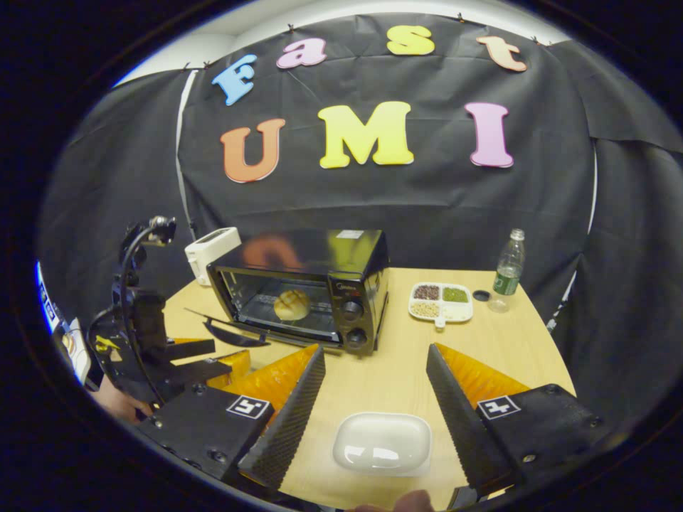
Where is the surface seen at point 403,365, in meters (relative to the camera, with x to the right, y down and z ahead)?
(0.103, 0.223, 0.351)

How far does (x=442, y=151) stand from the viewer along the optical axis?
26.16 inches

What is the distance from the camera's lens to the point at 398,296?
0.547 metres

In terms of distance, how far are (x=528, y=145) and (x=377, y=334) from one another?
2.897 ft

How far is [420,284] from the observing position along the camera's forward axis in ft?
1.813

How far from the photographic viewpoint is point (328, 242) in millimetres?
465

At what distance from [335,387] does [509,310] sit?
43.0 cm

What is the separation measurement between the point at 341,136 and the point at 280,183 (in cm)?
31.4

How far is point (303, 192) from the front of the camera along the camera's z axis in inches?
33.75

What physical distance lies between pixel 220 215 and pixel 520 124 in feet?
4.286

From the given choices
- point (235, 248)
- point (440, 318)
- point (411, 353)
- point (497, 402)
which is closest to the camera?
point (497, 402)

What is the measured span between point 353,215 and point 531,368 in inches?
30.62

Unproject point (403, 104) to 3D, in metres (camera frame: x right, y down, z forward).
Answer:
(0.200, -0.641, 0.640)

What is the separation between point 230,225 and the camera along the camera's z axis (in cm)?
93.7

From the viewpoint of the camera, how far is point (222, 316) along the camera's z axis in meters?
0.545

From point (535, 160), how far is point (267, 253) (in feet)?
3.065

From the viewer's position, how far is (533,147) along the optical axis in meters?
0.508

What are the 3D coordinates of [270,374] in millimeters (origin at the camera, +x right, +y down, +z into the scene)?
(-42, 72, 105)

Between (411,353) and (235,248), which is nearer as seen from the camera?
(411,353)

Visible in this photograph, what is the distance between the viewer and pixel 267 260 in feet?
1.336

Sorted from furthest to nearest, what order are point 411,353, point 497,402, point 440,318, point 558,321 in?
point 558,321
point 440,318
point 411,353
point 497,402

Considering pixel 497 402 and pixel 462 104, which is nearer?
pixel 497 402

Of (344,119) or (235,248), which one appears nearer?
(235,248)
